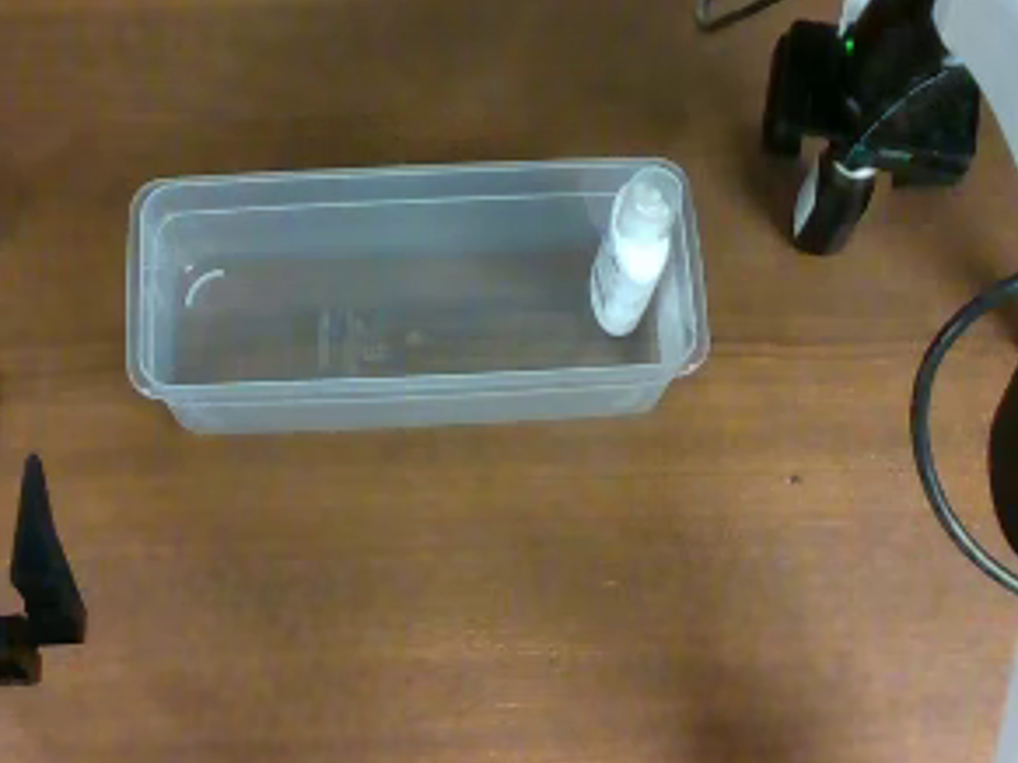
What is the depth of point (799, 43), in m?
0.845
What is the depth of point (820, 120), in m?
0.830
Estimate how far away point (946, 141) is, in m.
0.828
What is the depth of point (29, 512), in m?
0.736
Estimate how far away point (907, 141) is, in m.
0.828
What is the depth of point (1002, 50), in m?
0.634
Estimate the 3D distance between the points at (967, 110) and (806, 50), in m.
0.088
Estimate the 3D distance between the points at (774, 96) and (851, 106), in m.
0.050
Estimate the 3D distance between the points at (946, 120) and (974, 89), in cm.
2.5
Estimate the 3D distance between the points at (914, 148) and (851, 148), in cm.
3.1
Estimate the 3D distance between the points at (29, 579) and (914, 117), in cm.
48.6
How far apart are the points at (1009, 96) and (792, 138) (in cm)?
22.6
